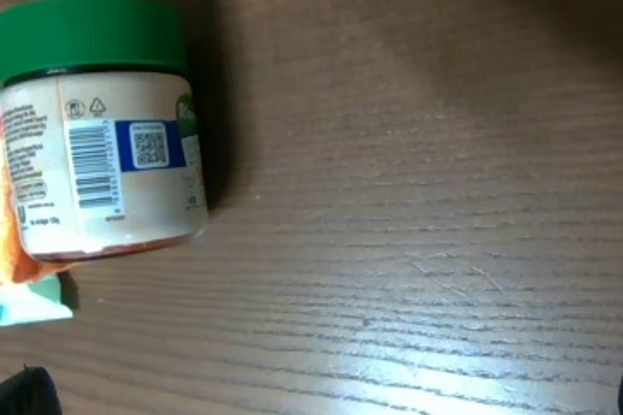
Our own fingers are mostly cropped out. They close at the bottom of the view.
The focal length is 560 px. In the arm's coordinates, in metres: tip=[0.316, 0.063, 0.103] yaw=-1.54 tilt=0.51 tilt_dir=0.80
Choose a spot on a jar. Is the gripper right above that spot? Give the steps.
Jar: at (95, 102)
Going straight down, the gripper lands at: (442, 277)
Gap right in the image ≈ -0.102 m
Gap up in the image ≈ 0.060 m
Image right, in the arm's axes = (cos(yaw), sin(yaw)) = (cos(-1.54), sin(-1.54)) = (0.031, -1.000)
Image up, in the arm's axes = (-sin(yaw), cos(yaw)) = (1.000, 0.031)
Move = gap right * image right + gap up * image up = -0.102 * (0.031, -1.000) + 0.060 * (1.000, 0.031) = (0.057, 0.104) m
Target = tip + move = (0.316, 0.063) + (0.057, 0.104) = (0.373, 0.167) m
Distance to move = sqrt(0.057^2 + 0.104^2) = 0.119 m
Lined up (within 0.02 m)? 0.119 >= 0.02, so no
